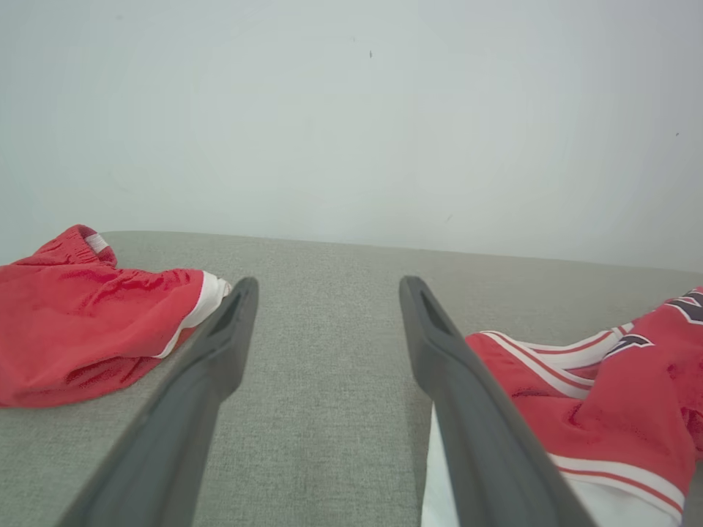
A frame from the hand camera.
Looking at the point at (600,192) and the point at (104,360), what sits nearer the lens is the point at (104,360).
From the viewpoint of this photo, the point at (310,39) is 53.4 cm away.
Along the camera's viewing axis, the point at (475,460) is 6.3 cm out.
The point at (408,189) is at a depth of 64.8 cm.
